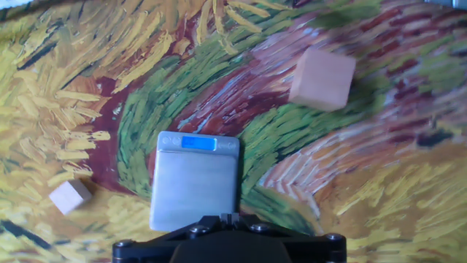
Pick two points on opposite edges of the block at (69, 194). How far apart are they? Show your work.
Real size ~ 3.4 cm
Edges: (61, 184), (78, 206)
Apparent size = sqrt((78 - 61)**2 + (206 - 184)**2) = 28 px
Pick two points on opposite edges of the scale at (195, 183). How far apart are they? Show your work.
Real size ~ 10.6 cm
Edges: (153, 180), (236, 187)
Apparent size = sqrt((236 - 153)**2 + (187 - 180)**2) = 83 px
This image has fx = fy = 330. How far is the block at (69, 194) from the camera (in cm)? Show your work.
Distance from the camera = focal length * real size / apparent size = 330 * 3.4 / 28 = 40.1 cm
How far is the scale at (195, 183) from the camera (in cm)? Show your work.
Distance from the camera = focal length * real size / apparent size = 330 * 10.6 / 83 = 42.1 cm
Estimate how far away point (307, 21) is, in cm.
44.7
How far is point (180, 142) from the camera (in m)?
0.426
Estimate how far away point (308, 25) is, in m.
0.447
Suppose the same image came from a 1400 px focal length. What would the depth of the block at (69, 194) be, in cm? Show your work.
Distance from the camera = focal length * real size / apparent size = 1400 * 3.4 / 28 = 170.0 cm
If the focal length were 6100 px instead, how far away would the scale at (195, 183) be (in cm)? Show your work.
Distance from the camera = focal length * real size / apparent size = 6100 * 10.6 / 83 = 779.0 cm
